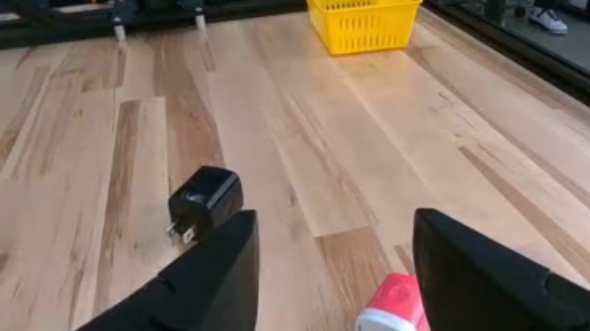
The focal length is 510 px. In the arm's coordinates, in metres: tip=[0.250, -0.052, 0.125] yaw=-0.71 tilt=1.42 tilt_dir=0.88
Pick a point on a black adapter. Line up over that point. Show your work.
Black adapter: pixel (204, 202)
Spot straight below the gripper: below the picture
Gap right in the picture ≈ -0.074 m
Gap up in the picture ≈ 0.166 m
Picture right, in the arm's axes = (cos(yaw), sin(yaw)) = (cos(-0.71), sin(-0.71)) = (0.758, -0.652)
Picture up, in the arm's axes = (-sin(yaw), cos(yaw)) = (0.652, 0.758)
Move = gap right × picture right + gap up × picture up = -0.074 × (0.758, -0.652) + 0.166 × (0.652, 0.758) = (0.052, 0.174) m
New position = tip + move = (0.250, -0.052) + (0.052, 0.174) = (0.302, 0.122) m
Distance to move = √(0.052² + 0.174²) = 0.182 m
Already lined up (within 0.02 m)? 0.182 ≥ 0.02, so no
